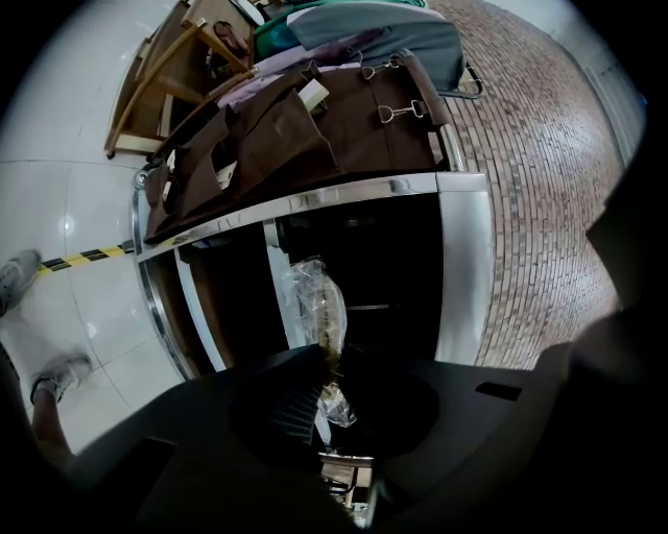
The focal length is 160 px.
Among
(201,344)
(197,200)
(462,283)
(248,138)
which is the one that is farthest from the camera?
(201,344)

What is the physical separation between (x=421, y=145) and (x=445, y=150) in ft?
0.109

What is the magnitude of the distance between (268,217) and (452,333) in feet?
1.018

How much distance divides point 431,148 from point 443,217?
0.103 m

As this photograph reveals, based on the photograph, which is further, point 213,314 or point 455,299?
point 213,314

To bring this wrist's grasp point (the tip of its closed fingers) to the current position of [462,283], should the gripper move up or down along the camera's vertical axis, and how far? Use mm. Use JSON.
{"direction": "up", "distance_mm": 27}

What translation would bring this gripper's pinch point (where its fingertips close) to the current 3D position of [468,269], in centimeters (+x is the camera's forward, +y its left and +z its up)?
(5.6, -17.1, 4.5)

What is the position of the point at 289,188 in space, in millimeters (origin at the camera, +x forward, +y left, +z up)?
(220, 61, 113)

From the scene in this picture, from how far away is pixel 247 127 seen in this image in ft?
0.659

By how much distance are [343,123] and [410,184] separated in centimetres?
13.4

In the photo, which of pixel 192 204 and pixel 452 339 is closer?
pixel 452 339

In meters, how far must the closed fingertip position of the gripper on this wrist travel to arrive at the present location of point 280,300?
0.171

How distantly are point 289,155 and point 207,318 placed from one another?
44.9cm

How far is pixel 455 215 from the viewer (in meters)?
0.158

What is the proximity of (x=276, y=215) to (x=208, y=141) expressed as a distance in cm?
25.7

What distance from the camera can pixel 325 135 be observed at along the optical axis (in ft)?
0.632

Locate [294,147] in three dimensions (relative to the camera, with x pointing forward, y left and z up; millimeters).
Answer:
(165, 44, 142)

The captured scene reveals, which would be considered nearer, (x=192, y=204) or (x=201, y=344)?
(x=192, y=204)

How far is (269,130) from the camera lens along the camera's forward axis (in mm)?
162

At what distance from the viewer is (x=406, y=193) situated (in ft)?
0.538

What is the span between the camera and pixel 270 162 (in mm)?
187

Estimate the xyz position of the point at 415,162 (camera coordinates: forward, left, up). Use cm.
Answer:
(17.5, -11.5, 13.6)

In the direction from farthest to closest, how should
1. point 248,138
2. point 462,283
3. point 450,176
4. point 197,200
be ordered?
point 197,200, point 248,138, point 462,283, point 450,176

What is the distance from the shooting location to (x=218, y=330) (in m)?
0.389

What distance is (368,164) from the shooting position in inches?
7.43

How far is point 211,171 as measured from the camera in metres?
0.207

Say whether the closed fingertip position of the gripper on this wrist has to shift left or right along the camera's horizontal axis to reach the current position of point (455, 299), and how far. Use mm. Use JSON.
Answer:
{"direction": "right", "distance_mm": 160}
